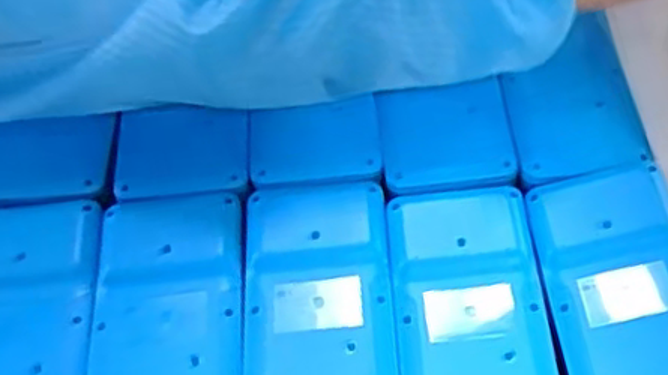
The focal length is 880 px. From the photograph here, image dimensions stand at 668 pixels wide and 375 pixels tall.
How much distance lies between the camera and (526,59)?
1.360 ft

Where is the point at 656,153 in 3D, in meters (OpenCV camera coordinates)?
(0.167, -0.017, 0.445)

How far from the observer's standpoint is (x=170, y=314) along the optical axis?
16.56 inches

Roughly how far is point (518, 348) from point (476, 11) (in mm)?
156

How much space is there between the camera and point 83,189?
1.551 ft

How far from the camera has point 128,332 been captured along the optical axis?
1.372 ft

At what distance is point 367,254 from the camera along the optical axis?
0.427 meters

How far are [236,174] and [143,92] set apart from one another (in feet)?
0.205

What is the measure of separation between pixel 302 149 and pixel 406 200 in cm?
6.3

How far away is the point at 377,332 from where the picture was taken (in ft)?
1.329

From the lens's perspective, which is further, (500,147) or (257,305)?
(500,147)

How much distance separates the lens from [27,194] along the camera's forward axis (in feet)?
1.546

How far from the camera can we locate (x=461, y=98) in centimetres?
47.8

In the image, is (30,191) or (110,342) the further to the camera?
(30,191)

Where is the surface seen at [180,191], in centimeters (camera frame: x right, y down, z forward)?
(-7.9, 0.2, 46.5)

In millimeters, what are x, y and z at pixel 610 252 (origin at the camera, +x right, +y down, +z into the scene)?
(130, 31, 407)

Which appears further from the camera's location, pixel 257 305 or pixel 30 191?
pixel 30 191

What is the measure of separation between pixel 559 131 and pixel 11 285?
286mm

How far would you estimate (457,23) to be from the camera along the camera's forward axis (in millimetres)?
413

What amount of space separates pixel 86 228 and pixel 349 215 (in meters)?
0.132

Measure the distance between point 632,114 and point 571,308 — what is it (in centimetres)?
12.5
